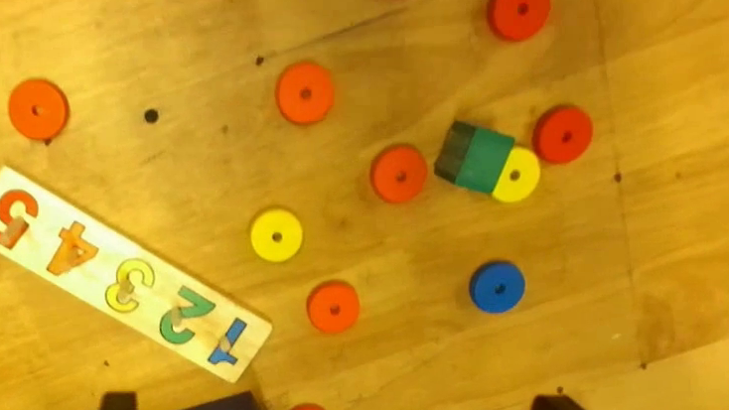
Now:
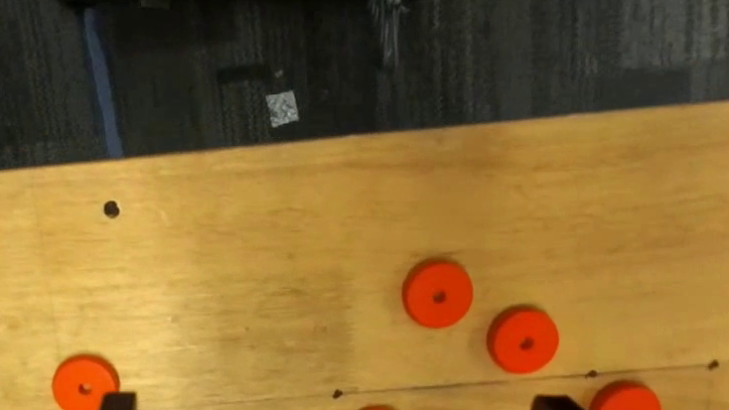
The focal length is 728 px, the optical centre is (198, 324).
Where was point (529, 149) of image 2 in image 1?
out of view
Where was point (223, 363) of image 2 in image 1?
[152, 58]
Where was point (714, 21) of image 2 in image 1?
out of view
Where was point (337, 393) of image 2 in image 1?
[259, 60]
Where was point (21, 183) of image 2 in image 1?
out of view
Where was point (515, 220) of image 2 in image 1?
out of view
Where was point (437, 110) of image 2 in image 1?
out of view
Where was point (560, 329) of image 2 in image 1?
out of view
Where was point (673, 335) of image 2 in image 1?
out of view
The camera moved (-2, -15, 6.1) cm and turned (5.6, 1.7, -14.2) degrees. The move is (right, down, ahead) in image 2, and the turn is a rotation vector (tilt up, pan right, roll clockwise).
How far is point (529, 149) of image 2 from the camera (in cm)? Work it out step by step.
Match in image 1: out of view, so can't triangulate
Estimated depth ≈ 38.1 cm
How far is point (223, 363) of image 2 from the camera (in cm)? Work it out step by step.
Match in image 1: (152, 58)
Lens distortion: small
Corrected for the turn = (152, 58) rotated by (-5.6, -1.7, 14.2) degrees = (188, 130)
Disparity in y = 130 - 363 = -233 px
Pixels from centre = 130 - 324 = -194 px
Depth = (focal length · move down - pixels from centre · move ahead) / disparity = (728 · (-15) - (-194) · 6.1) / (-233) = (-10920 - (-1183.4)) / (-233) = -9736.6 / (-233) = 41.8 cm
